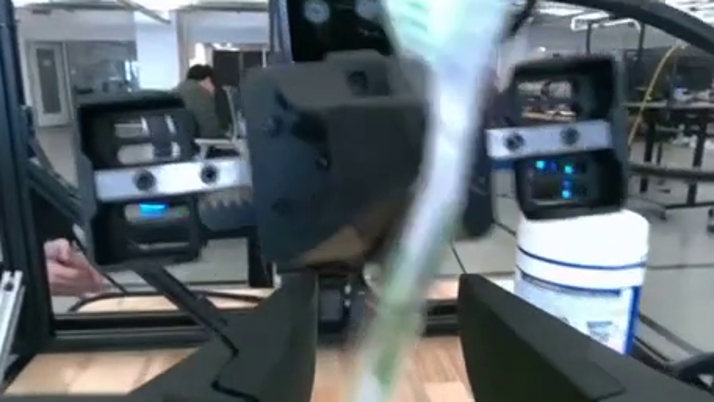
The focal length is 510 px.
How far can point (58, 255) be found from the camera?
60.7 cm

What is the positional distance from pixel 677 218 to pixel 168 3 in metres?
5.141

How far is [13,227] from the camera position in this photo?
56.2 cm

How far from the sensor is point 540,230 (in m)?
0.447

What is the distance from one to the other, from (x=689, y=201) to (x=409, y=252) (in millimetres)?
5718

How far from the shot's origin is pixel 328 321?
2.124 ft

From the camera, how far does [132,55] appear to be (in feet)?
15.985

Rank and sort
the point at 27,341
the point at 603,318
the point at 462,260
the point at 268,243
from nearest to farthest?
the point at 268,243, the point at 603,318, the point at 27,341, the point at 462,260

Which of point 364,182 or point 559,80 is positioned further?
point 559,80

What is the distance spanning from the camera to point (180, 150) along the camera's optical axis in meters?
0.166

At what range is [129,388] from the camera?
0.541m

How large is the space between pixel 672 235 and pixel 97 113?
484.7 cm

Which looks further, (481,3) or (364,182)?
(364,182)

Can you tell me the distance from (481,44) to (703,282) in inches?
152.91

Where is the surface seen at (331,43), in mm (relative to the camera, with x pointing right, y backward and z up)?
(-10, -188, 58)

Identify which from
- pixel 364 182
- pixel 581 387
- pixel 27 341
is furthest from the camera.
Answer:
pixel 27 341

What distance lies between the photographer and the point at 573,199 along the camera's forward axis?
0.613ft

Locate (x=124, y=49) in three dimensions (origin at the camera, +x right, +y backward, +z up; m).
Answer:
(-2.252, -4.849, 1.469)

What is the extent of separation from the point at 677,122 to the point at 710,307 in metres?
2.440

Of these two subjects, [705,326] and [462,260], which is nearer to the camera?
[705,326]

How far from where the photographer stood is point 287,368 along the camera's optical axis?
7.4cm

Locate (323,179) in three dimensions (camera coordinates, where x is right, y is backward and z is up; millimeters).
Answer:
(-10, -148, 6)

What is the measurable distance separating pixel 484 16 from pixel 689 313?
10.942 feet
